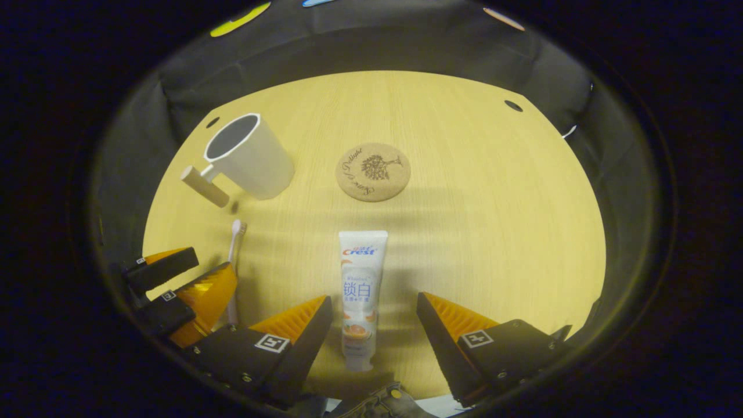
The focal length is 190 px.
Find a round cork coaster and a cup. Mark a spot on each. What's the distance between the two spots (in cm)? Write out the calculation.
Round cork coaster: pixel (372, 170), depth ≈ 22.7 cm
Cup: pixel (246, 155), depth ≈ 14.3 cm
Gap in the image plane ≈ 12.3 cm
Depth gap = 22.7 - 14.3 = 8.4 cm
Straight-line distance = sqrt(gap in the image plane^2 + depth gap^2) = sqrt(12.3^2 + 8.4^2) = 14.9 cm
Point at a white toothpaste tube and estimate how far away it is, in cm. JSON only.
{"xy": [362, 242], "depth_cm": 18.7}
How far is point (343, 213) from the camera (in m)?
0.21
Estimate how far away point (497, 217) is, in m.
0.20
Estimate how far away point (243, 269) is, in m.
0.19
